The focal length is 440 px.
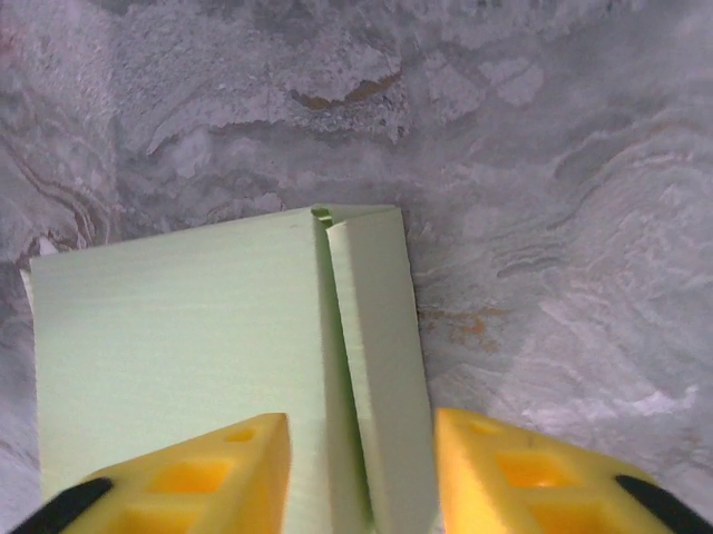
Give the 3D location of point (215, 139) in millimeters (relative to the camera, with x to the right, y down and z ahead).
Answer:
(-55, -50, 168)

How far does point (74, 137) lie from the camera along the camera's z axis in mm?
212

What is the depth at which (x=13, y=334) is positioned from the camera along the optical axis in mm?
286

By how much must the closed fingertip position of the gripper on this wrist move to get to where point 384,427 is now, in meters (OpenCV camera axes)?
(0.006, 0.005, 0.015)

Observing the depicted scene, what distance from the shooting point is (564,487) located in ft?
0.201

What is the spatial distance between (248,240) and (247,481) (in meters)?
0.061

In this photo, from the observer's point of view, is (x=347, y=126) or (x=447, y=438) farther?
(x=347, y=126)

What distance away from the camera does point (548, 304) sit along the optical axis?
0.121m

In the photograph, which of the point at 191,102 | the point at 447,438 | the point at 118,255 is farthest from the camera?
the point at 191,102

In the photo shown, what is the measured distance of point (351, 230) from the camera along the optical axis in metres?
0.104

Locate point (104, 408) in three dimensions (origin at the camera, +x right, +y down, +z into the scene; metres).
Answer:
(-0.086, 0.048, 0.146)

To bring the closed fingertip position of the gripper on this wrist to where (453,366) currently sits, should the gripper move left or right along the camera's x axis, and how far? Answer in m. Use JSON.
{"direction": "right", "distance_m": 0.030}

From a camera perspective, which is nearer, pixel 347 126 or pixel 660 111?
pixel 660 111

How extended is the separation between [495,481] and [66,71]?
0.808ft

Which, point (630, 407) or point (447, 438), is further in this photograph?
point (630, 407)

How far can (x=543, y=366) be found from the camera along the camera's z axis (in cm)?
12.5

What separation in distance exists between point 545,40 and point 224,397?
4.91 inches

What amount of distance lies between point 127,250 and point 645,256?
0.483 feet

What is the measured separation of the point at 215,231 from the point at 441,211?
0.214 feet

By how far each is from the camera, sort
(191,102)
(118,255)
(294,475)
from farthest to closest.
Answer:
1. (191,102)
2. (118,255)
3. (294,475)

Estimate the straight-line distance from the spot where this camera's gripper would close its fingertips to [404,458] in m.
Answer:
0.030

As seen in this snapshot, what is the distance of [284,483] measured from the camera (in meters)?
0.090

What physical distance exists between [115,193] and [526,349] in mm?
191

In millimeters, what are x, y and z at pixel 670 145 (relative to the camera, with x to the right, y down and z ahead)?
(73, -29, 101)

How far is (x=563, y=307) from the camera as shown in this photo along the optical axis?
12.0 centimetres

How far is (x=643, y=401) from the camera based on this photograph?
0.114m

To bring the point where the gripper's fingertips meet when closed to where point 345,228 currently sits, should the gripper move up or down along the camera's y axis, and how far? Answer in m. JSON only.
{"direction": "up", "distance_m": 0.045}
